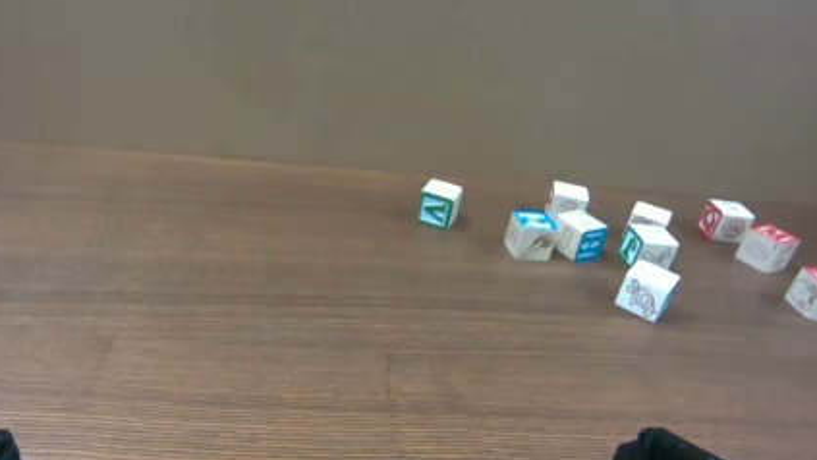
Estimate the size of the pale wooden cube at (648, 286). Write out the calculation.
Real size ≈ 3.6 cm
Edge pixels: (637, 313), (657, 267)
Size in pixels = sqrt((657 - 637)^2 + (313 - 267)^2) = 50 px
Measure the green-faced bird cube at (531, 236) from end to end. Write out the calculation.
Real size ≈ 4.1 cm
Edge pixels: (531, 209), (531, 259)
Size in pixels = 259 - 209 = 50 px
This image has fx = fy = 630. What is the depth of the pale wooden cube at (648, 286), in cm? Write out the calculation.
Distance = focal length * real size / size in pixels = 630 * 3.6 / 50 = 45.4 cm
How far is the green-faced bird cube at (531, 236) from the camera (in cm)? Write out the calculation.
Distance = focal length * real size / size in pixels = 630 * 4.1 / 50 = 51.7 cm
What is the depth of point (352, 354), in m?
0.39
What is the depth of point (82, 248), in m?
0.45
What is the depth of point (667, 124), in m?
0.63
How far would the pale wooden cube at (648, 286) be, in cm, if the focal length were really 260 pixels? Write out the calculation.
Distance = focal length * real size / size in pixels = 260 * 3.6 / 50 = 18.7 cm
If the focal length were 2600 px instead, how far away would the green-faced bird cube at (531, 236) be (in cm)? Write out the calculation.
Distance = focal length * real size / size in pixels = 2600 * 4.1 / 50 = 213.2 cm
